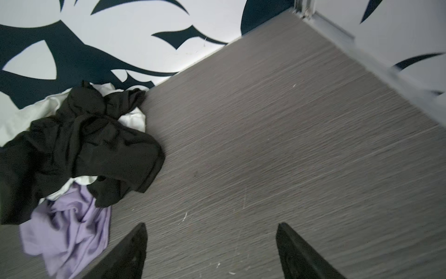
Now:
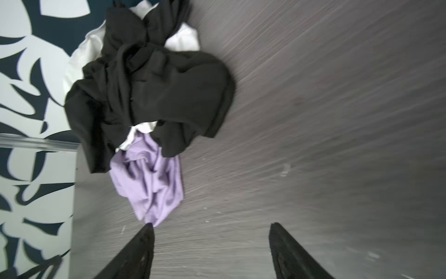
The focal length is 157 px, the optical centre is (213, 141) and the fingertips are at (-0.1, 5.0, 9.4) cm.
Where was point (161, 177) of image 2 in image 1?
[89, 226]
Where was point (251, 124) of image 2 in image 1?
[170, 185]
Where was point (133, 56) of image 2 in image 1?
[90, 124]
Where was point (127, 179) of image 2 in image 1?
[48, 230]
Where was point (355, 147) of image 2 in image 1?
[216, 202]
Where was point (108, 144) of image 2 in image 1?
[35, 193]
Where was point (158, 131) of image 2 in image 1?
[97, 184]
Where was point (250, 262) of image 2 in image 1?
out of view
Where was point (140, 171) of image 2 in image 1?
[66, 221]
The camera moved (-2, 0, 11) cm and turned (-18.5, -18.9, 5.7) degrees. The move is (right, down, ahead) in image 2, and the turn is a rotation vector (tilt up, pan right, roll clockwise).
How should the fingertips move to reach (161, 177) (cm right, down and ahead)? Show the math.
In image 1: (89, 226)
Lens distortion: small, but non-square pixels can throw off triangulation
Estimated depth ≈ 22.4 cm
Right of the camera ≈ -7.5 cm
Down from the camera ≈ 4.8 cm
From the fingertips = (right, down, depth) - fingertips = (-7.5, 4.8, 22.4) - (-0.1, 5.0, 9.4) = (-7.4, -0.2, 13.0) cm
If I closed now, would that point be between the fingertips? no
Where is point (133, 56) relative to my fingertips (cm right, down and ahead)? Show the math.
In image 1: (90, 124)
Lens distortion: small, but non-square pixels can throw off triangulation
Estimated depth ≈ 23.3 cm
Right of the camera ≈ -11.8 cm
Down from the camera ≈ -11.8 cm
From the fingertips = (right, down, depth) - fingertips = (-11.8, -11.8, 23.3) - (-0.1, 5.0, 9.4) = (-11.7, -16.8, 13.9) cm
If I closed now, would that point be between the fingertips? no
